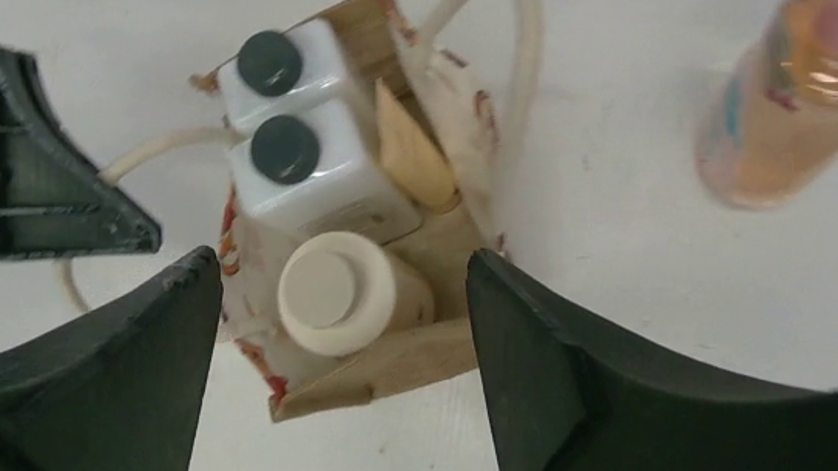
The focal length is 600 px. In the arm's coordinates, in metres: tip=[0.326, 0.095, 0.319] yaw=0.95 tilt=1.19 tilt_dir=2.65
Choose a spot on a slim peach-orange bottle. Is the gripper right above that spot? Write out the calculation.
Slim peach-orange bottle: at (770, 135)
Spot straight below the gripper: (479, 328)
Offset right in the picture: about 0.160 m
Offset up in the picture: about 0.082 m
Picture right, in the arm's axes = (cos(yaw), sin(yaw)) = (cos(0.95), sin(0.95)) = (0.582, 0.813)
Picture up, in the arm's axes = (-sin(yaw), cos(yaw)) = (-0.813, 0.582)
Move = offset right * picture right + offset up * picture up = 0.160 * (0.582, 0.813) + 0.082 * (-0.813, 0.582) = (0.026, 0.178) m
Target = tip + move = (0.326, 0.095) + (0.026, 0.178) = (0.352, 0.273) m
Length of the move = sqrt(0.026^2 + 0.178^2) = 0.180 m
Lined up (within 0.02 m)? 0.180 >= 0.02, so no
